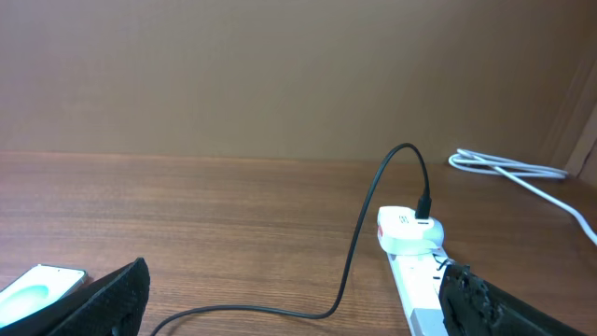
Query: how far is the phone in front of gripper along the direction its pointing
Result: About 0.166 metres
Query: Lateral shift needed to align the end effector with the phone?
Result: 0.263 metres left
